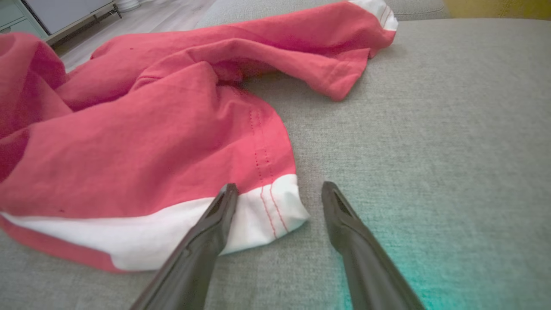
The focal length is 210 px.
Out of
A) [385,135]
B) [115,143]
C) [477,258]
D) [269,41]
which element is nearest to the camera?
[477,258]

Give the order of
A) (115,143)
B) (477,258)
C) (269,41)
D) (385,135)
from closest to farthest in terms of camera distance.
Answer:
1. (477,258)
2. (115,143)
3. (385,135)
4. (269,41)

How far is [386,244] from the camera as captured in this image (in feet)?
0.291

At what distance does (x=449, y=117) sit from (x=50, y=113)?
0.786ft

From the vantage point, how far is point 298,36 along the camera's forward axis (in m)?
0.157

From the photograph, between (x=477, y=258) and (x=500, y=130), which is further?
(x=500, y=130)

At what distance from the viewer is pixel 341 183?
0.351 ft

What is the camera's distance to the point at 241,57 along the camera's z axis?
0.132 metres

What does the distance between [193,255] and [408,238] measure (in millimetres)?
85

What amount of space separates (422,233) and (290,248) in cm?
5.7

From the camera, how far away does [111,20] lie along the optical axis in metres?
2.216

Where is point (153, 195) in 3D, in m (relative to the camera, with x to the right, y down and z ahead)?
(-0.060, 0.011, 0.104)

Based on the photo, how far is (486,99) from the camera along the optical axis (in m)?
0.133

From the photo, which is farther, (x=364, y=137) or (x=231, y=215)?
(x=364, y=137)

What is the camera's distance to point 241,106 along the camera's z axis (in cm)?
12.8

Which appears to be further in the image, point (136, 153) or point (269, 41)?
point (269, 41)

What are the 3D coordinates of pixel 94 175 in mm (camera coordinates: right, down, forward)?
(-85, 1, 97)

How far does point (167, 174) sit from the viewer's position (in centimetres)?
10.7

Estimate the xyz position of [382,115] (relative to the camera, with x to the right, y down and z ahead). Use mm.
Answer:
(67, -36, 133)

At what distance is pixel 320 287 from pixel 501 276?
7.0 centimetres

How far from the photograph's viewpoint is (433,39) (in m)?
0.201

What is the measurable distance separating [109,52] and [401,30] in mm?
282

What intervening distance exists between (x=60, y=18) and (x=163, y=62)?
2.535 meters
